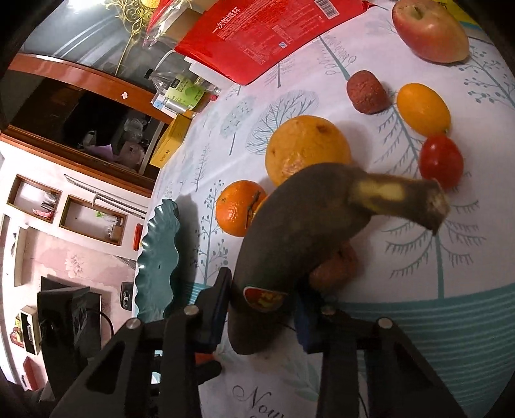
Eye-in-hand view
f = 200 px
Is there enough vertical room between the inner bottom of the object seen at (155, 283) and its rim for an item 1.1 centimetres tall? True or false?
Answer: true
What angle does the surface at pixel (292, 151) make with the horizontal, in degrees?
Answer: approx. 17 deg
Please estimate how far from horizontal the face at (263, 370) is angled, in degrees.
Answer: approx. 0 deg
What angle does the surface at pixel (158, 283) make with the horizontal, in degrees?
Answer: approx. 2 deg
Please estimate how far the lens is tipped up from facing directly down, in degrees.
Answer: approx. 51 deg
